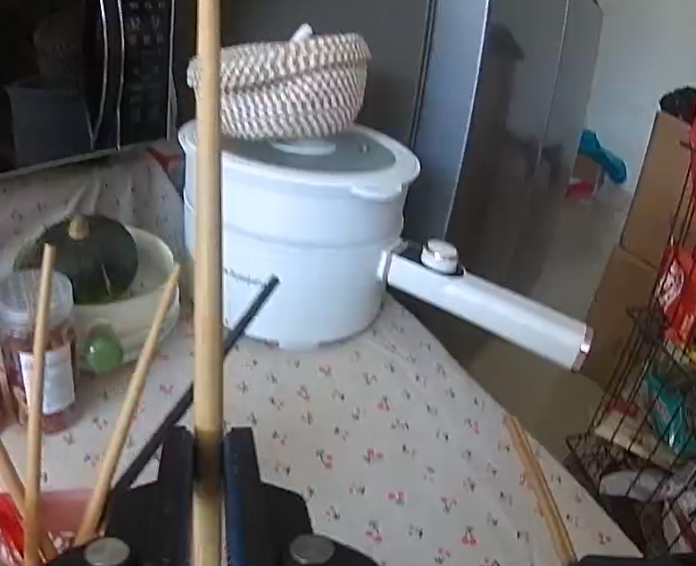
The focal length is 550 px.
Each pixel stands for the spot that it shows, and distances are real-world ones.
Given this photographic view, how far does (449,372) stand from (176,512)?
0.494 meters

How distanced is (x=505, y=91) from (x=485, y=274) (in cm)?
33.5

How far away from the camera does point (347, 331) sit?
21.56 inches

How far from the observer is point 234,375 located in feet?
1.594

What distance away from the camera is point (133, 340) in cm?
43.4

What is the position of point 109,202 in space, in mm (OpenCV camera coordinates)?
(-304, -108, 657)

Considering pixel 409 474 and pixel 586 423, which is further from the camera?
pixel 586 423

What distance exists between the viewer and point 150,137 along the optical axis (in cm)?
63.1

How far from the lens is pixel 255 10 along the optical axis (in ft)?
2.376

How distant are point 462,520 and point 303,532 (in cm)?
35.1

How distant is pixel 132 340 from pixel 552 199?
1054 mm

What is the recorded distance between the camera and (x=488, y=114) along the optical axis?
662mm

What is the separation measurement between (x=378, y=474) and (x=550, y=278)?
1.294 m

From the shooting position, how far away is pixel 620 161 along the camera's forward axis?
7.767 feet

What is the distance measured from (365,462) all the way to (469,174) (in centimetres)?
39.6

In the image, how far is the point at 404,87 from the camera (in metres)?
0.647

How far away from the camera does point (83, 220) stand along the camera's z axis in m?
0.439

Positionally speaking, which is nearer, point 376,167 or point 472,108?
point 376,167

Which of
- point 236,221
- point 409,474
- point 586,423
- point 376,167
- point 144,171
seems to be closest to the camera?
point 409,474

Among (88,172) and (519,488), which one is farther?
(88,172)

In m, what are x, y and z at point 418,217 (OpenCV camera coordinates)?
(0.091, -0.083, 0.696)

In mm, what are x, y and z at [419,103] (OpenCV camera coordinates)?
(95, -216, 644)

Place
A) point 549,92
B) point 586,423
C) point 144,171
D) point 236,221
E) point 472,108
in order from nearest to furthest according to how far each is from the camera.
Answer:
1. point 236,221
2. point 472,108
3. point 144,171
4. point 549,92
5. point 586,423
